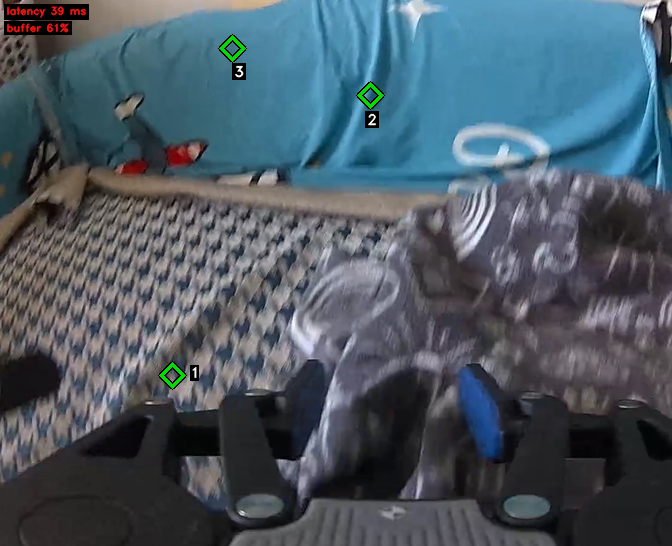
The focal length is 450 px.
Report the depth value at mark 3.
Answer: Approximately 37.9 centimeters
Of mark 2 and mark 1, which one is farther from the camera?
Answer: Mark 2
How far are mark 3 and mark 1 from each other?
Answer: Approximately 29.4 centimeters
